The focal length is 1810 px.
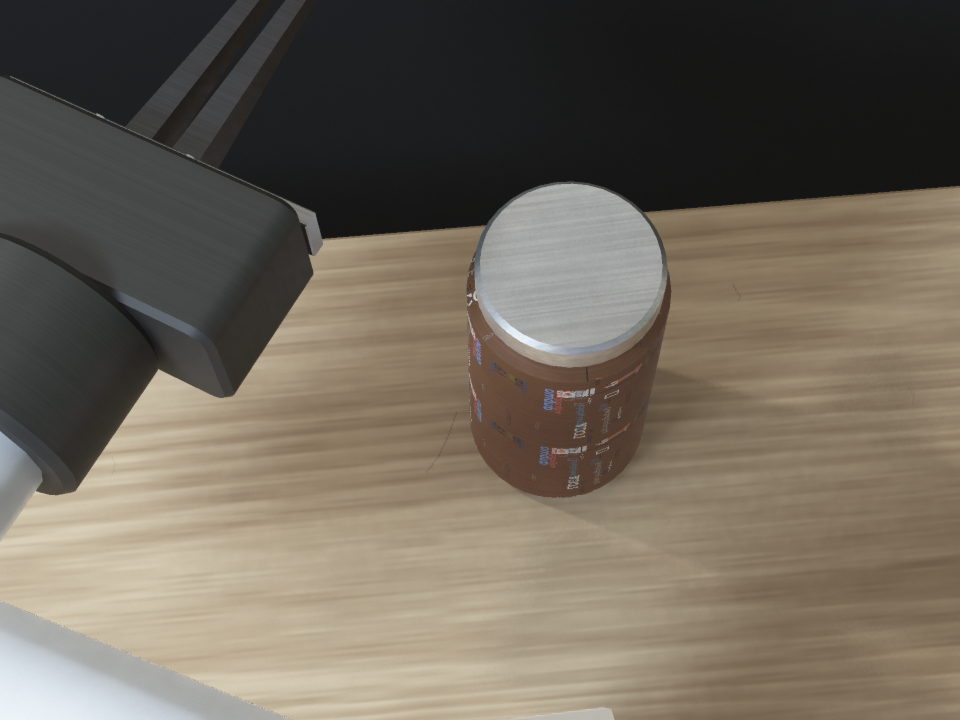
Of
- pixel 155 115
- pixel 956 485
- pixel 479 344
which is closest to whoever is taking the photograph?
pixel 155 115

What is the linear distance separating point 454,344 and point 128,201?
10.50 inches

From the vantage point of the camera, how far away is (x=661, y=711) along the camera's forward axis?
0.73 m

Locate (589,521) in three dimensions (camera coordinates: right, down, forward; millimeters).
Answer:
(46, 68, 764)

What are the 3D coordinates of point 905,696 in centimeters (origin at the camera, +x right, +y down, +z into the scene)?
(17.3, 13.7, 73.4)

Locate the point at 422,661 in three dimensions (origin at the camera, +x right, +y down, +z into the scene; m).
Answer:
(-0.024, 0.123, 0.741)

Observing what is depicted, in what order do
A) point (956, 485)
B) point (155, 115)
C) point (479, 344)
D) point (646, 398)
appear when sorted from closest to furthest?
1. point (155, 115)
2. point (479, 344)
3. point (646, 398)
4. point (956, 485)

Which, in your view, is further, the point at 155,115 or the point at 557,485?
the point at 557,485

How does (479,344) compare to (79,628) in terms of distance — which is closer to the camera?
(479,344)

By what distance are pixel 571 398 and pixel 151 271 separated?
0.18 metres

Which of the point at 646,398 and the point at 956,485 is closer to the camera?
the point at 646,398

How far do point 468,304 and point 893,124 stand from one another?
0.50 meters

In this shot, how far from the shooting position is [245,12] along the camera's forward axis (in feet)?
1.99

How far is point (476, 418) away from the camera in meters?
0.74

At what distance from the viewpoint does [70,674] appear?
371 mm

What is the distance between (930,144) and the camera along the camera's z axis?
1.10 metres

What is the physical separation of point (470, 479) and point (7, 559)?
0.647 feet

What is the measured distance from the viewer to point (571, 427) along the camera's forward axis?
68.7cm

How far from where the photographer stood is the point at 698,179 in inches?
43.99

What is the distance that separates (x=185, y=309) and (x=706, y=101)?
560mm

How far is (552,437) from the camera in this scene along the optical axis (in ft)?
2.29

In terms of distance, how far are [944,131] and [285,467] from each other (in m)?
0.52

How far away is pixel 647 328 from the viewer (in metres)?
0.64
